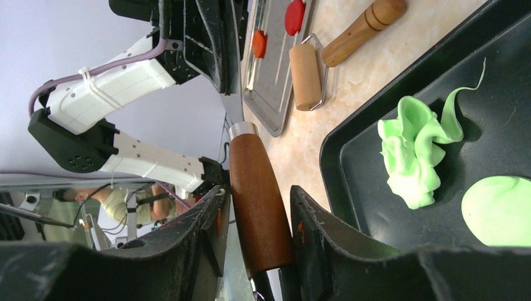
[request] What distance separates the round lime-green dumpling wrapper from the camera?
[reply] 20 cm.
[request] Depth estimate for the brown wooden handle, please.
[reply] 13 cm.
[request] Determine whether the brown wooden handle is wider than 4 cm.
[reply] No.
